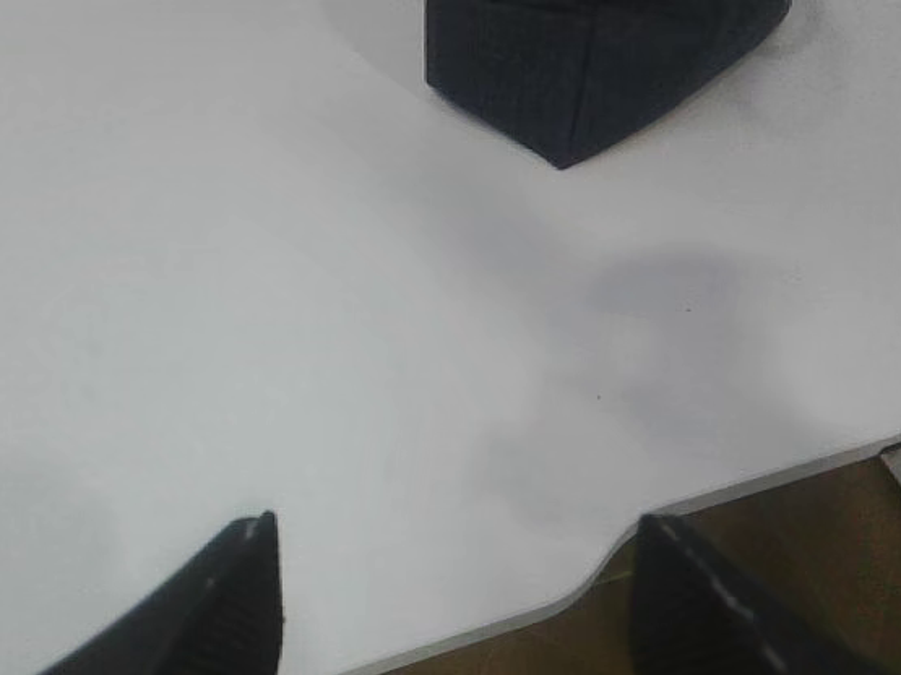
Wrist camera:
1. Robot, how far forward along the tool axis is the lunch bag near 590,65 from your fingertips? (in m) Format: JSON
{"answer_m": 0.361}
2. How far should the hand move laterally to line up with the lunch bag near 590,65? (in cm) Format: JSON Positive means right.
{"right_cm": 7.5}
